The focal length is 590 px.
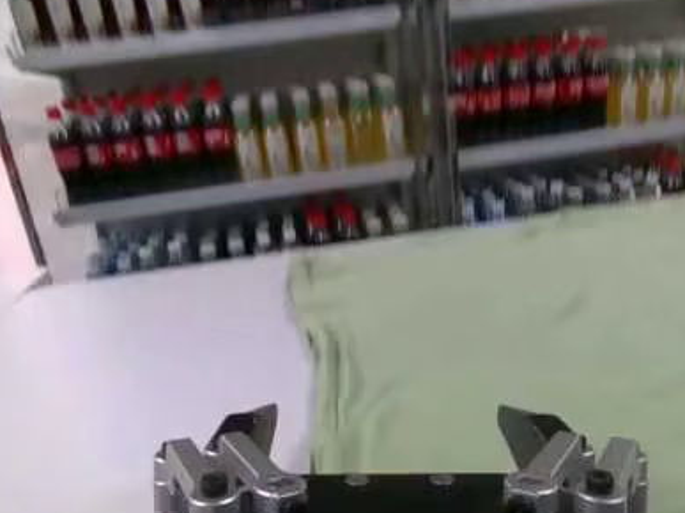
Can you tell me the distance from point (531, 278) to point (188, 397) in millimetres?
320

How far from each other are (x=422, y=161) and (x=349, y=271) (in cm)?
86.3

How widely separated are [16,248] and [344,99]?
1.39m

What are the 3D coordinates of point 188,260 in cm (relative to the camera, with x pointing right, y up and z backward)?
(-39.2, -1.3, -149.9)

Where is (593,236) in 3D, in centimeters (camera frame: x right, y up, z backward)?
(26.7, 2.1, -61.5)

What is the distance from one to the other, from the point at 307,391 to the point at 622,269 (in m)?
0.32

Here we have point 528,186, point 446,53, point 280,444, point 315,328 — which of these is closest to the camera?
point 280,444

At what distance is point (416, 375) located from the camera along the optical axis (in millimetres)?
409

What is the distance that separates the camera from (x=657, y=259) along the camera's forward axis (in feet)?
1.78

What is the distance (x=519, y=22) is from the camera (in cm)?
169.4

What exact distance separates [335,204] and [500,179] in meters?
0.49

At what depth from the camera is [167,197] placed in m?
1.41

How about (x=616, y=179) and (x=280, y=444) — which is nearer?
(x=280, y=444)

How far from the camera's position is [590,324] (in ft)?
1.46

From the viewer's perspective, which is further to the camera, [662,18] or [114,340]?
[662,18]

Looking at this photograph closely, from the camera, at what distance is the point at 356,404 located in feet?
1.26

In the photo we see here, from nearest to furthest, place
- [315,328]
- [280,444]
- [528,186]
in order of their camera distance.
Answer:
[280,444] < [315,328] < [528,186]

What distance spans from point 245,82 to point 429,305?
1340mm

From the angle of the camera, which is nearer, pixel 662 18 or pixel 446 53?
pixel 446 53

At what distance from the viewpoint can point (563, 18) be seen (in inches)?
67.54

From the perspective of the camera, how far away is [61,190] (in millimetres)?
1459

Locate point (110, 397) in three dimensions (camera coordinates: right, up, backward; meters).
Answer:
(-0.173, -0.105, -0.434)

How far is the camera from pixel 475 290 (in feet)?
1.73
